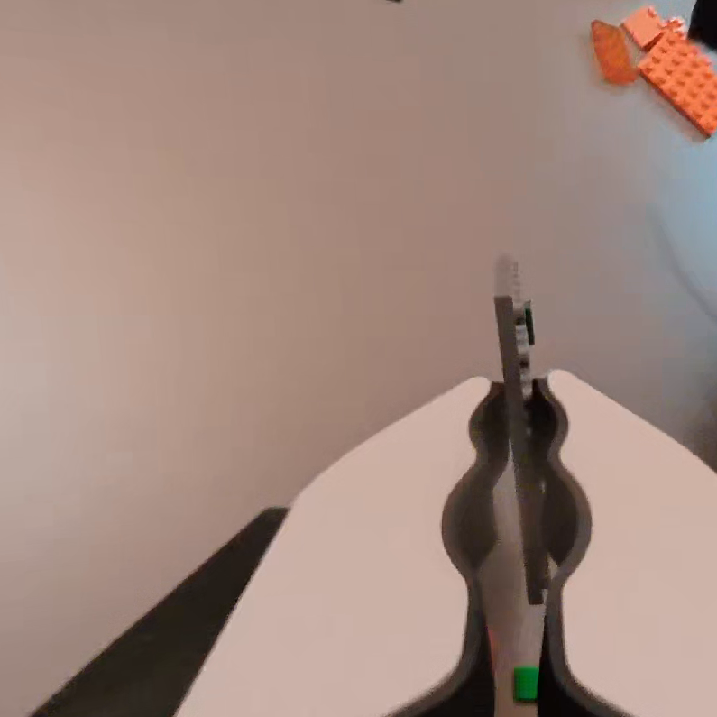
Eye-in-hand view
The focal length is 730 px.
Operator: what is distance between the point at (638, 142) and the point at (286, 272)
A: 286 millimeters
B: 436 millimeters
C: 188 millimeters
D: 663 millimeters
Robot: C
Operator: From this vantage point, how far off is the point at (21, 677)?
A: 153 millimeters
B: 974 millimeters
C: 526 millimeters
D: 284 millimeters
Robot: A
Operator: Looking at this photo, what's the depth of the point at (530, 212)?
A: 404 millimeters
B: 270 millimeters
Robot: B
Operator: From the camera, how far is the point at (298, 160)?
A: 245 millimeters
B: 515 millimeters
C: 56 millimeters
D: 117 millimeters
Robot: A
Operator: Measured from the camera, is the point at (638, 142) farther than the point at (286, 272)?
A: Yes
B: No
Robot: A
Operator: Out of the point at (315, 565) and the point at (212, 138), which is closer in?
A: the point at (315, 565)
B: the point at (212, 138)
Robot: A
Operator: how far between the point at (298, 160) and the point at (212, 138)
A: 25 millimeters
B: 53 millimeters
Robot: A
